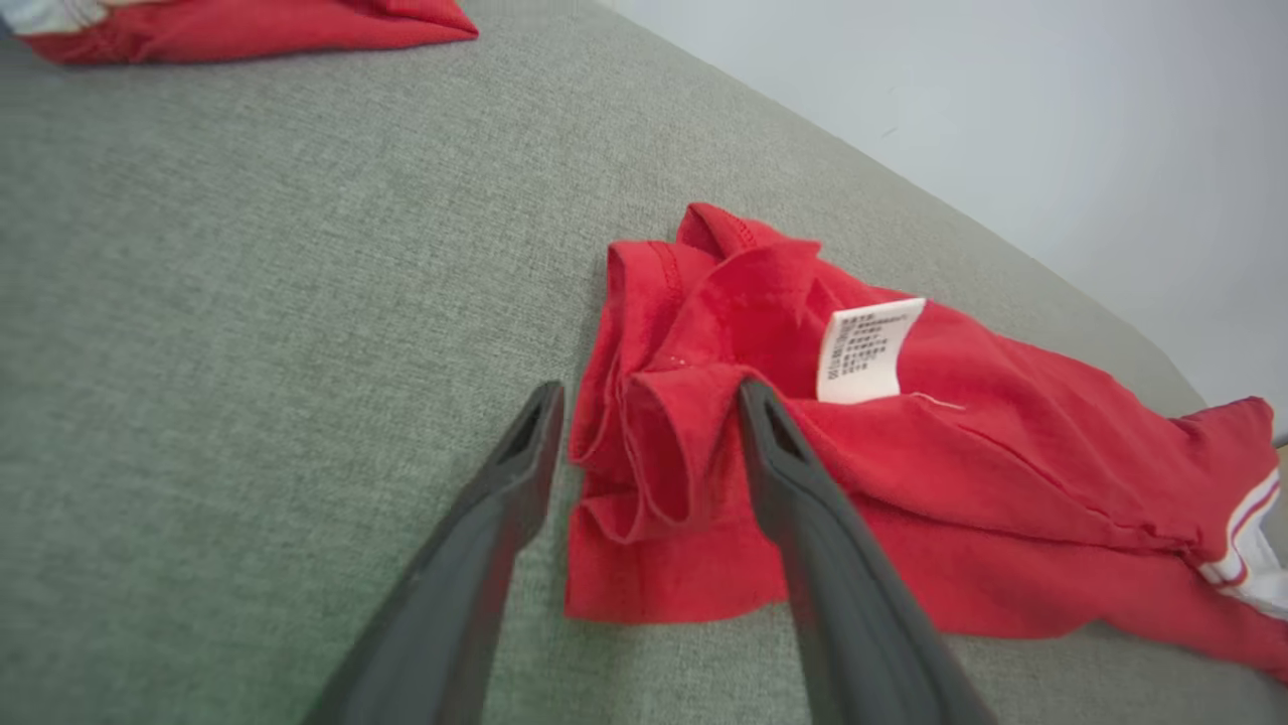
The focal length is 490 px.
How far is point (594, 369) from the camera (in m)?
0.13
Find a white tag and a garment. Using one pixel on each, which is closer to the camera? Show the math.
White tag: pixel (865, 333), depth ≈ 12.3 cm
Garment: pixel (1062, 510), depth ≈ 15.4 cm
Comparison: 12.3 < 15.4
Closer: white tag
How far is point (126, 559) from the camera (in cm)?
7.8
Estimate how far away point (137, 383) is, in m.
0.09
